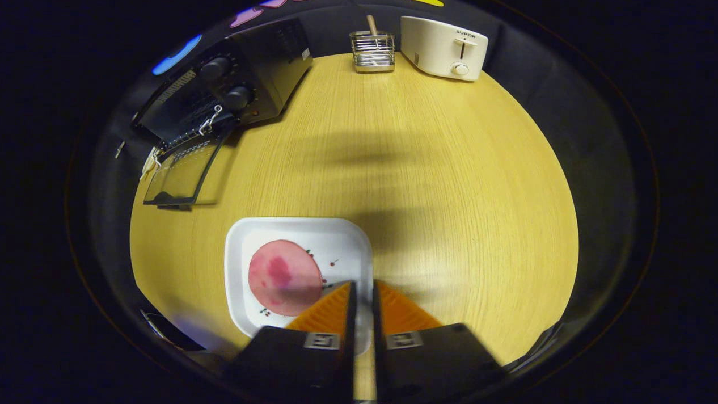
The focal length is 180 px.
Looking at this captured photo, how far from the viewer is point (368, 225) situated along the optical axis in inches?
6.90

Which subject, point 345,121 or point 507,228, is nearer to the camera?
point 507,228

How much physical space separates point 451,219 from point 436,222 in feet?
0.055

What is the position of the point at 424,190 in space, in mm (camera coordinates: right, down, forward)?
(67, -14, 180)

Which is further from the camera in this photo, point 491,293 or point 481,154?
point 481,154

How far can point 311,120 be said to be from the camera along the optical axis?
230mm

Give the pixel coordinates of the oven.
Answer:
(223, 94)

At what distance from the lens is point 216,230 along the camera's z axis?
19.5 cm

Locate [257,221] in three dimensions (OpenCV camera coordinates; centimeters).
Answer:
(-11.3, 2.4, 18.1)

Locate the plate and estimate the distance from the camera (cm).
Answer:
[349,236], 17.1 cm

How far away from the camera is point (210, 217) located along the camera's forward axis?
203mm

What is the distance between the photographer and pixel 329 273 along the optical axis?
16.2 centimetres

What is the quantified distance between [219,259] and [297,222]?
14.7cm

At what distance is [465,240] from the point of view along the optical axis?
0.158 meters

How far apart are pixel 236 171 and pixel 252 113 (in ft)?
0.340

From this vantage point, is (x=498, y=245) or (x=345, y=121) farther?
(x=345, y=121)

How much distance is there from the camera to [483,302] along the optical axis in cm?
13.1

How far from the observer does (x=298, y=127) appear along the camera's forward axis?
0.229 meters

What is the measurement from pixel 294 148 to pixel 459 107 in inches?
9.95
